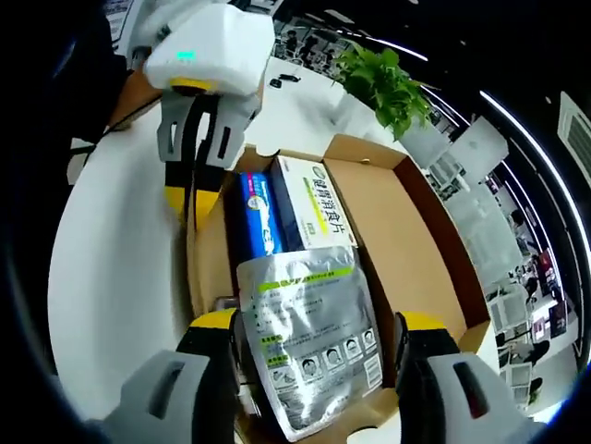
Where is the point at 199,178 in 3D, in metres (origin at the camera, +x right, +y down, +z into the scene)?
(-0.094, -0.039, 0.142)

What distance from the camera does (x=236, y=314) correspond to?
101 millimetres

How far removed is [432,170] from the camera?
2.528m

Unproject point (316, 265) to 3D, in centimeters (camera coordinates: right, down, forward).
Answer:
(0.5, 3.3, 15.7)

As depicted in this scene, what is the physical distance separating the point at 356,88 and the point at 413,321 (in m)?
0.594

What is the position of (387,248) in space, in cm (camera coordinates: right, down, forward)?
(8.4, 2.5, 20.0)

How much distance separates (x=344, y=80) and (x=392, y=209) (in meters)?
0.504

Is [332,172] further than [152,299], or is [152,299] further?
[332,172]

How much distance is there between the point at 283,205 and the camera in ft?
0.636

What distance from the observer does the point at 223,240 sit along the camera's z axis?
0.214 meters

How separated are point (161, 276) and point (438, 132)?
6.247 feet

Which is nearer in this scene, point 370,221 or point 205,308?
point 205,308

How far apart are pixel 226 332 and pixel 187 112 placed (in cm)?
15.4

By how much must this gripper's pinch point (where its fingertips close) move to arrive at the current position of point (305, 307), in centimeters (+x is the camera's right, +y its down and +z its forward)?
(-1.5, 0.6, 1.1)

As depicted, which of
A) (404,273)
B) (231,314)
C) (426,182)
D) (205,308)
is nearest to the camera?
(231,314)

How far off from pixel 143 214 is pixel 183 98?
0.516ft

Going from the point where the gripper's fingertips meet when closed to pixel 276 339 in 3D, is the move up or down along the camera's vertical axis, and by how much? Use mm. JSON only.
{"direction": "down", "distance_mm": 24}

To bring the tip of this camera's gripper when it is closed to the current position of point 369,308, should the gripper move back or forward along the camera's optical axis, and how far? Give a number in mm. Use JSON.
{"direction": "forward", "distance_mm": 39}

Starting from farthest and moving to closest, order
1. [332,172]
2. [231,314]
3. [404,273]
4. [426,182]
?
[426,182]
[332,172]
[404,273]
[231,314]

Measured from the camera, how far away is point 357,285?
170 mm

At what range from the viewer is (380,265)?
0.600ft

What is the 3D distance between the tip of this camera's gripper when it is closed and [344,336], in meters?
0.044

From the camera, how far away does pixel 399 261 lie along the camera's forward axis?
19.7 centimetres

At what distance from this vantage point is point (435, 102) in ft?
12.411

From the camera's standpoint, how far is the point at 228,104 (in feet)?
0.387

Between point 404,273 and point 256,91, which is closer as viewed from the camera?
point 256,91

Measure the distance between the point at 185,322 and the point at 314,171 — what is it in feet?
0.720
